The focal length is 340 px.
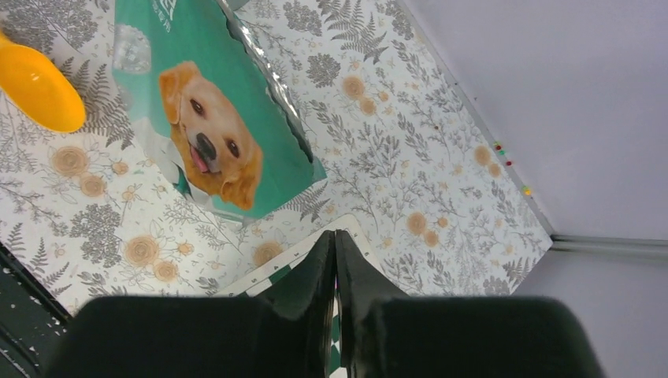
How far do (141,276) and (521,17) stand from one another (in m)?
0.67

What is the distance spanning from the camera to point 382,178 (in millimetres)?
594

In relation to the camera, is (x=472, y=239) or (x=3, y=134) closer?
(x=3, y=134)

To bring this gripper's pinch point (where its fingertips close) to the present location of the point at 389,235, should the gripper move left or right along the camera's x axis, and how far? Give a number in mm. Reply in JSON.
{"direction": "right", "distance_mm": 91}

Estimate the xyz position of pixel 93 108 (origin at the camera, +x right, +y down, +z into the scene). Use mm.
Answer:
(-329, -114, 454)

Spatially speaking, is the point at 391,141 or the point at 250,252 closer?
the point at 250,252

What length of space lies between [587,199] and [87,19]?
86.3 cm

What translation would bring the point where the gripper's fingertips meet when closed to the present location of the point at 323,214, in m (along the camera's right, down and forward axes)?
(-0.022, 0.017, 0.403)

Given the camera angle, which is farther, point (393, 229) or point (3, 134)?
point (393, 229)

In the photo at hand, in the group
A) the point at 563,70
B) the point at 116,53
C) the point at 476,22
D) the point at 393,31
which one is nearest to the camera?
the point at 116,53

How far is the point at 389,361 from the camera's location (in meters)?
0.03

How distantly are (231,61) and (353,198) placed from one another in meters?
0.40

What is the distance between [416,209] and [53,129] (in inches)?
20.90

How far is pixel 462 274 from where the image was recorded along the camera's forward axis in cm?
63.5

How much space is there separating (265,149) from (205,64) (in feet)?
0.21

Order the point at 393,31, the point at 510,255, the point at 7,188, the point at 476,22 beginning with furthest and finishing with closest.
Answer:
the point at 510,255, the point at 393,31, the point at 476,22, the point at 7,188

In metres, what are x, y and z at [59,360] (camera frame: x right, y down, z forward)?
(-0.025, 0.015, 0.030)

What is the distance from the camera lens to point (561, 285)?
657mm

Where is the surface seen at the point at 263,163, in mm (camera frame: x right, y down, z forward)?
(-48, -19, 222)

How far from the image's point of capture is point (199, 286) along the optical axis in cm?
48.2

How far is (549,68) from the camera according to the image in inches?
20.83

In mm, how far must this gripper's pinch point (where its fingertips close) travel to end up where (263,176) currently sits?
98

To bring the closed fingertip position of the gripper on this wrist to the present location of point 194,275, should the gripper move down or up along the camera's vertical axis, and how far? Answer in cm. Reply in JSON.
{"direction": "down", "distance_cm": 9.8}

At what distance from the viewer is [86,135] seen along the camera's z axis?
0.45 m

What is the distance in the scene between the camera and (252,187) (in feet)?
0.80

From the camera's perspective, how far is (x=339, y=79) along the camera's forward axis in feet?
1.90

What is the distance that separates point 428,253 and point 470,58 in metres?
0.37
